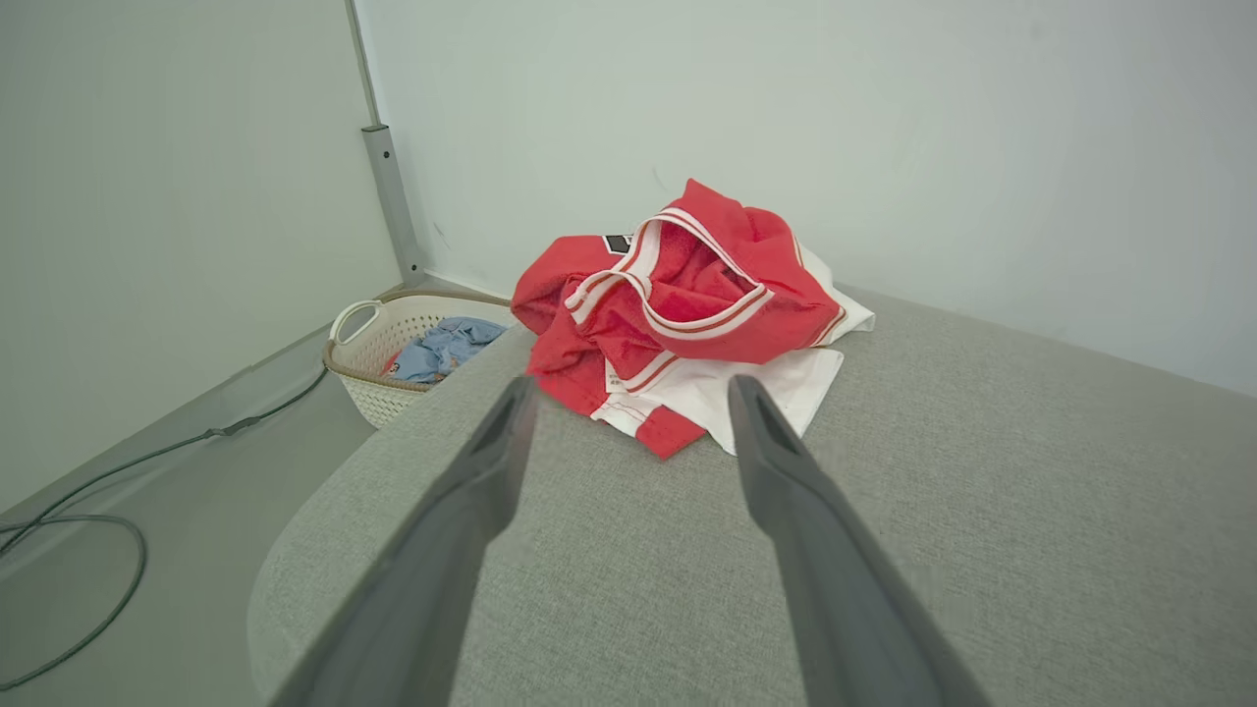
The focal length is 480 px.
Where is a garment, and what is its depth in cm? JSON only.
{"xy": [687, 314], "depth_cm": 28.0}
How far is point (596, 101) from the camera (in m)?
0.662
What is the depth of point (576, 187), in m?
0.744
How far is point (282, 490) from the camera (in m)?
0.641
